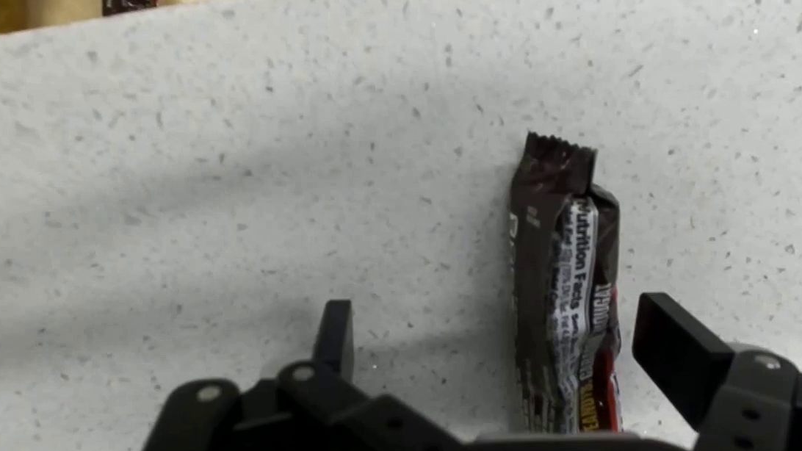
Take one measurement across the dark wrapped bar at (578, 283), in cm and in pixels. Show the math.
True size ≈ 2.8 cm
Edges: (513, 283), (615, 283)
Size in pixels = 615 - 513 = 102 px
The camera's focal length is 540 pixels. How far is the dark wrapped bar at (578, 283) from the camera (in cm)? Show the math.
Distance from the camera = focal length · true size / size in pixels = 540 · 2.8 / 102 = 14.8 cm
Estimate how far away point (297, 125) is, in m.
0.155
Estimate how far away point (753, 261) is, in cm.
18.1
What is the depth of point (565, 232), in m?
0.140
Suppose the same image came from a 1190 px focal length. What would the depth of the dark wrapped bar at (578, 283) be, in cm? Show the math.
Distance from the camera = focal length · true size / size in pixels = 1190 · 2.8 / 102 = 32.7 cm
